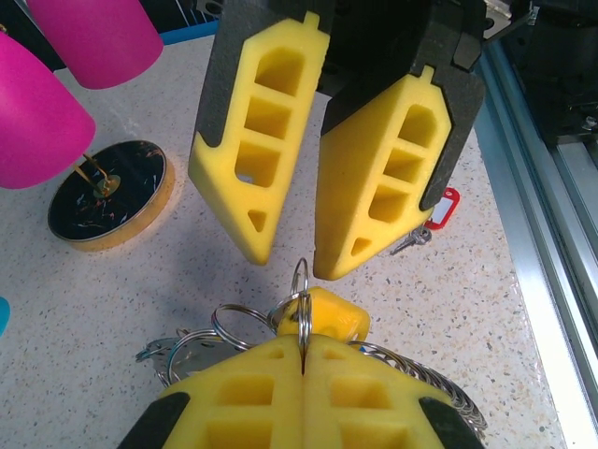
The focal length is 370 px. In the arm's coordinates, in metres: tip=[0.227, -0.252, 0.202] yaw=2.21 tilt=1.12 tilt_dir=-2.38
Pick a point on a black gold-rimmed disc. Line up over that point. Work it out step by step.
Black gold-rimmed disc: pixel (107, 192)
Going straight down, the gripper lands at: (375, 439)
Gap right in the picture ≈ -0.277 m
Gap up in the picture ≈ 0.251 m
Picture right, in the arm's axes = (cos(yaw), sin(yaw)) = (cos(2.21), sin(2.21)) = (-0.597, 0.803)
Picture up, in the arm's axes = (-sin(yaw), cos(yaw)) = (-0.803, -0.597)
Move = gap right × picture right + gap up × picture up = -0.277 × (-0.597, 0.803) + 0.251 × (-0.803, -0.597) = (-0.036, -0.372) m
Goal = tip + move = (0.227, -0.252) + (-0.036, -0.372) = (0.191, -0.624) m
Length of the move = √((-0.036)² + (-0.372)²) = 0.374 m
Already lined up (within 0.02 m)? 0.374 ≥ 0.02, so no
